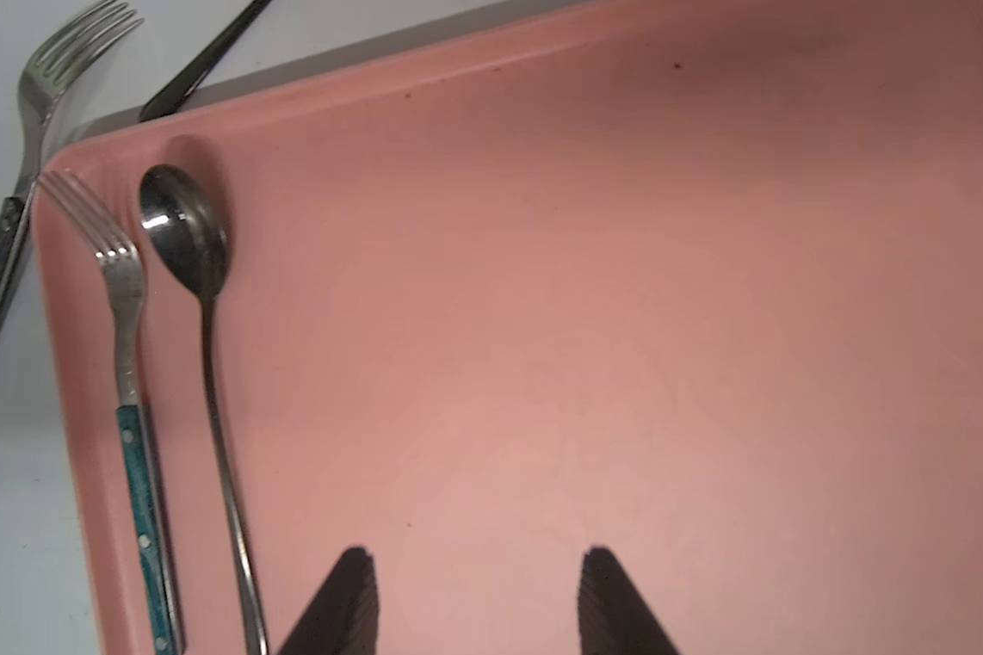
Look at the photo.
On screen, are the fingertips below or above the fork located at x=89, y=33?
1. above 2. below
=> 2. below
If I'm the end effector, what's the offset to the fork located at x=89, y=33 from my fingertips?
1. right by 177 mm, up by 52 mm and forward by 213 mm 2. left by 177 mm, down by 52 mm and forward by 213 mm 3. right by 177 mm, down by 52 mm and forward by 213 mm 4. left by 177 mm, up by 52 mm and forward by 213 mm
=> 4. left by 177 mm, up by 52 mm and forward by 213 mm
